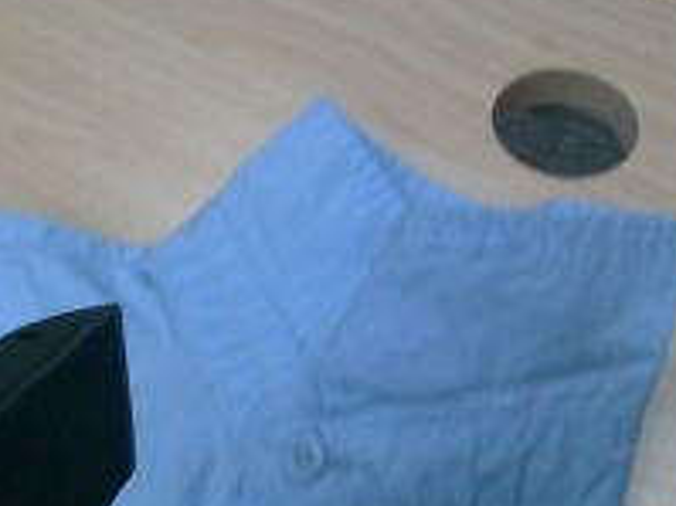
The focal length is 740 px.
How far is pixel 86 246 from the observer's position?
23.6 centimetres

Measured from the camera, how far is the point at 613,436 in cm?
18.7

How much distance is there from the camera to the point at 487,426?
0.193 m

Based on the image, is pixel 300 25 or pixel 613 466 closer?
pixel 613 466

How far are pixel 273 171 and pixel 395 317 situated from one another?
0.067 meters

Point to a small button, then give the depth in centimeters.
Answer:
(300, 456), 19.3 centimeters

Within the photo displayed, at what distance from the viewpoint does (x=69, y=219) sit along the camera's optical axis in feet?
0.795

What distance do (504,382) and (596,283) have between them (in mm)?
43

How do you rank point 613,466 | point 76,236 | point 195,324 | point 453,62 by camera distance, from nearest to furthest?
point 613,466 < point 195,324 < point 76,236 < point 453,62

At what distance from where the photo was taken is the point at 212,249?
0.231m

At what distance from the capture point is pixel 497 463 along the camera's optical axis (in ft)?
0.612

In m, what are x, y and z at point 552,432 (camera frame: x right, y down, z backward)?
(0.057, 0.048, -0.189)

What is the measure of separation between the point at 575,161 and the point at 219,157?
119 mm

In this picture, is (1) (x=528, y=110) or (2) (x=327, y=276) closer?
(2) (x=327, y=276)

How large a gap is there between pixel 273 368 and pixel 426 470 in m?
0.051

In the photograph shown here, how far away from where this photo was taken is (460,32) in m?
0.274

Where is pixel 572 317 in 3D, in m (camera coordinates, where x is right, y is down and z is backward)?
(0.068, 0.019, -0.207)

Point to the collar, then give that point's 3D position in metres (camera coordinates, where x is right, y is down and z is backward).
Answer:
(443, 290), at (0.031, 0.011, -0.216)

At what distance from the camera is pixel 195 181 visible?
0.808ft
